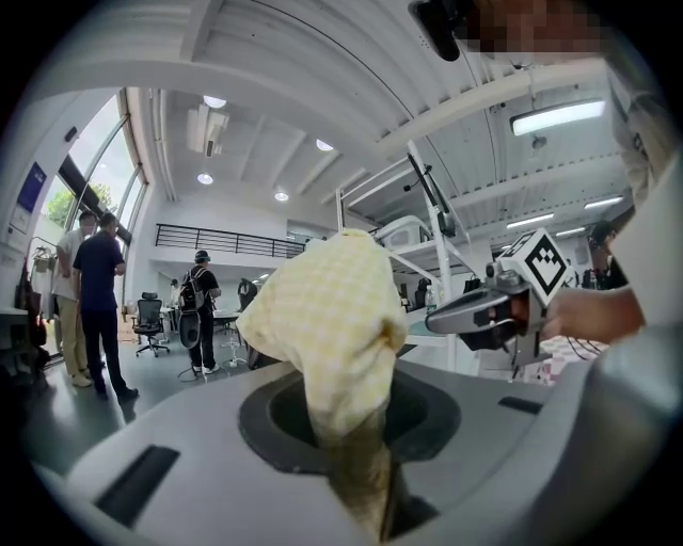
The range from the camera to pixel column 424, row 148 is 5.1 feet.
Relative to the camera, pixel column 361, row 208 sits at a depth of 3.8 feet.
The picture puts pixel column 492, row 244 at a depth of 15.0 feet.
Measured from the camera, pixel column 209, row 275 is 6.1 feet away.
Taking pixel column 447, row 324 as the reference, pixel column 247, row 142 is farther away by 11.6 feet.
